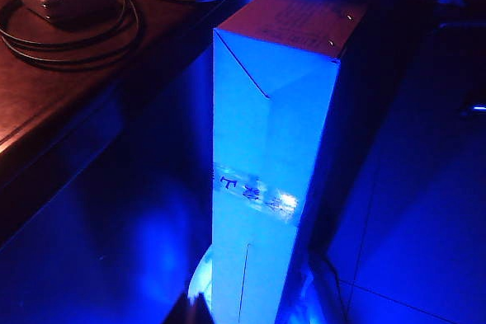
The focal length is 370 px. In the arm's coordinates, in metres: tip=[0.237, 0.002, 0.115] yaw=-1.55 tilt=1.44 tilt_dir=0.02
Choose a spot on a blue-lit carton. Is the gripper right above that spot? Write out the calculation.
Blue-lit carton: at (277, 48)
Where the gripper would land: below the picture
Error right in the picture ≈ 0.045 m
Error up in the picture ≈ 0.246 m
Picture right, in the arm's axes = (cos(yaw), sin(yaw)) = (cos(-1.55), sin(-1.55)) = (0.021, -1.000)
Picture up, in the arm's axes = (-sin(yaw), cos(yaw)) = (1.000, 0.021)
Move = error right × picture right + error up × picture up = 0.045 × (0.021, -1.000) + 0.246 × (1.000, 0.021) = (0.247, -0.040) m
Goal = tip + move = (0.237, 0.002) + (0.247, -0.040) = (0.484, -0.038) m
Length of the move = √(0.247² + (-0.040)²) = 0.250 m
Lined up (within 0.02 m)? 0.250 ≥ 0.02, so no
